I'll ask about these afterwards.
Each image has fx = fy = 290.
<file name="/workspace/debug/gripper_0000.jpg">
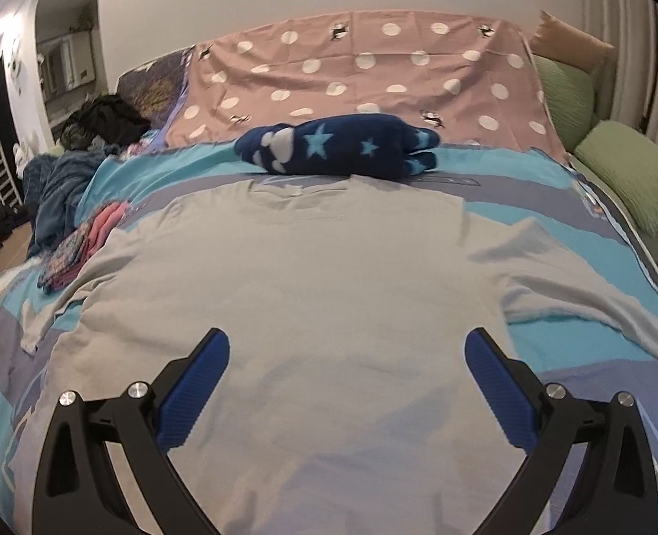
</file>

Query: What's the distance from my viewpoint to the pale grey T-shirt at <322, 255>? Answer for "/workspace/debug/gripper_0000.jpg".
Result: Around 0.286 m.
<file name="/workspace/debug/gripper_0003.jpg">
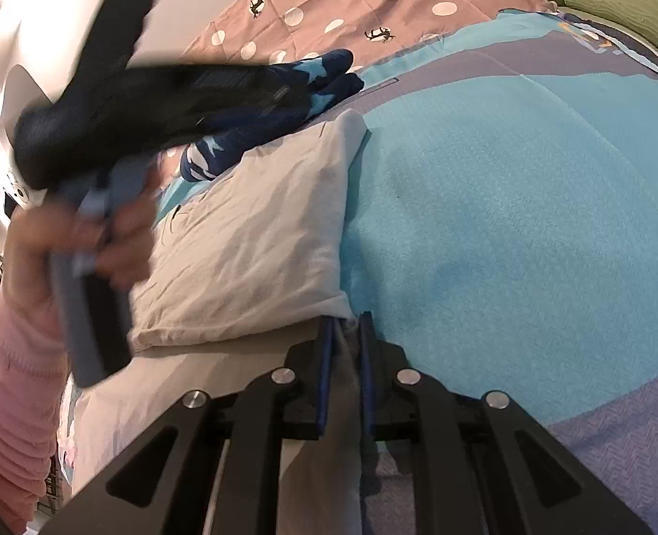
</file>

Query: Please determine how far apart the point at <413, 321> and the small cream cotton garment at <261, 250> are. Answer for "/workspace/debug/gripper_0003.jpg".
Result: Around 0.102 m.
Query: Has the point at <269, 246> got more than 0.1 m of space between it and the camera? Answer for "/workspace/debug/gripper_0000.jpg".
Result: Yes.
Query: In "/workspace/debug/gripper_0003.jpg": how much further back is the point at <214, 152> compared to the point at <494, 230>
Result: Around 0.259 m.
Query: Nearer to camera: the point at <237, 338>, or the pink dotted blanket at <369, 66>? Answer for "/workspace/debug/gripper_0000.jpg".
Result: The point at <237, 338>.
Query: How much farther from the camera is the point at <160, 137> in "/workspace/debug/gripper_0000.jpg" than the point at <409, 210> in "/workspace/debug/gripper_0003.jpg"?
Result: 0.738 m.
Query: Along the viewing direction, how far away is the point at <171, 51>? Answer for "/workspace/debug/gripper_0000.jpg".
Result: Around 0.963 m.
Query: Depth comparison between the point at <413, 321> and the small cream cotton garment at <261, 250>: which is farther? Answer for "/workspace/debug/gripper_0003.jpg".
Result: The small cream cotton garment at <261, 250>.
